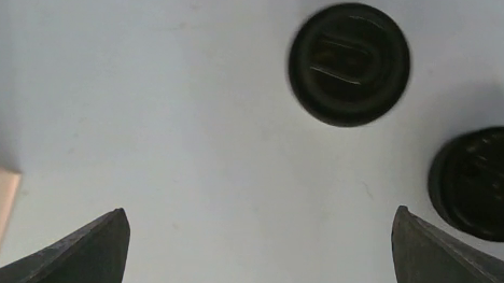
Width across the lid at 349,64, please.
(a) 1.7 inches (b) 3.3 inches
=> (b)
